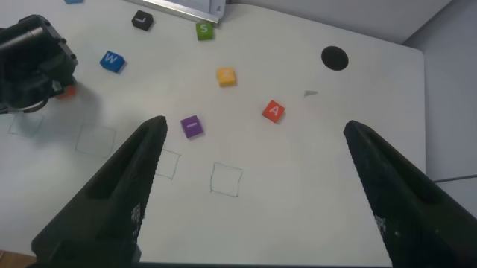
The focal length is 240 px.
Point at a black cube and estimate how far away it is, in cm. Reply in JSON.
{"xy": [143, 21], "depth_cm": 46.0}
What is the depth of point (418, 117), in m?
0.48
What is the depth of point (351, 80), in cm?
49.3
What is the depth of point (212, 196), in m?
0.40
